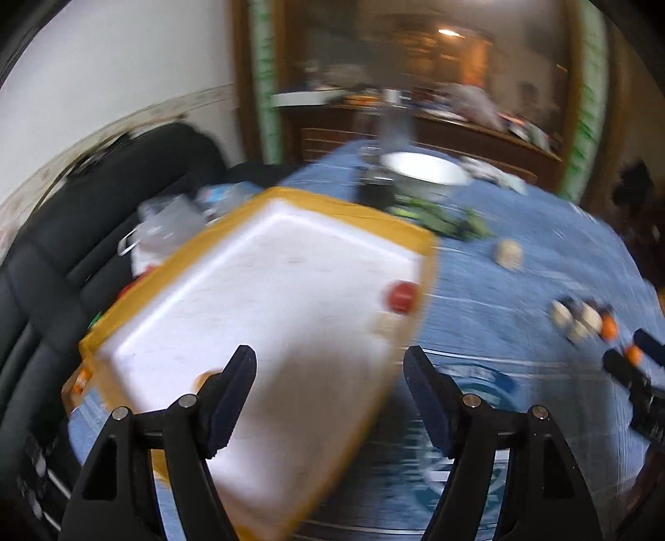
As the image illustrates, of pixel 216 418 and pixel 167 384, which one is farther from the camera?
pixel 167 384

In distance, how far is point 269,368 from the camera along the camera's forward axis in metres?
0.199

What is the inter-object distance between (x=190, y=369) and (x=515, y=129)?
1.161 metres

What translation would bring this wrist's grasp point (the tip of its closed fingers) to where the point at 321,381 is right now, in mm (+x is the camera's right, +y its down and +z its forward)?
(-6, 45, 63)

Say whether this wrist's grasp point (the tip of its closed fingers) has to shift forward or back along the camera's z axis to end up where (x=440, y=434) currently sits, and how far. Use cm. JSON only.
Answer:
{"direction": "back", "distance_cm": 6.5}

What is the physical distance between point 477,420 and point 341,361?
5.99 inches

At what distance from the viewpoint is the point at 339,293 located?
257 millimetres

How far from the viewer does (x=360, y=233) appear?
31.4cm

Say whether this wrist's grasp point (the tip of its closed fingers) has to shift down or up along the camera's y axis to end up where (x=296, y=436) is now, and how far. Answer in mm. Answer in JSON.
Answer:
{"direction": "down", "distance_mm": 77}

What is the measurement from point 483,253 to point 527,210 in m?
0.256

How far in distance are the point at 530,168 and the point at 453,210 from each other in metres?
0.707

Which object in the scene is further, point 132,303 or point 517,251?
point 517,251

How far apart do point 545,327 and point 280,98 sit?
1137mm

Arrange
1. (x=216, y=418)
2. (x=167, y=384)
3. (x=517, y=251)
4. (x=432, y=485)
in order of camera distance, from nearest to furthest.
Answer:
(x=216, y=418)
(x=432, y=485)
(x=167, y=384)
(x=517, y=251)

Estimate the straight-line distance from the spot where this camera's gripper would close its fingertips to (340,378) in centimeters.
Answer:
7.8

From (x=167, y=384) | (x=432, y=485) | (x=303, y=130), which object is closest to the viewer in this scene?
(x=432, y=485)

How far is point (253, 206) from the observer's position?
0.311 m

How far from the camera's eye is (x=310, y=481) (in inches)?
5.38

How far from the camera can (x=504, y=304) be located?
24.4cm

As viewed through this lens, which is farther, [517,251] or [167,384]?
[517,251]

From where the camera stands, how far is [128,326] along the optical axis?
0.197m

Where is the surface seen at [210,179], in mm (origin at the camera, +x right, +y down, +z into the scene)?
(-525, -444, 976)

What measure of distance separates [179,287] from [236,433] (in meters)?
0.168

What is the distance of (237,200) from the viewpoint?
79.2 centimetres

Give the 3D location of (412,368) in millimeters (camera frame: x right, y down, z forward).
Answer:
(33, 35, 95)

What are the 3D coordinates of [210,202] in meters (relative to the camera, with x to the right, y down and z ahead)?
(-0.405, -0.267, 0.773)

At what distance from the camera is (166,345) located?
0.204 meters
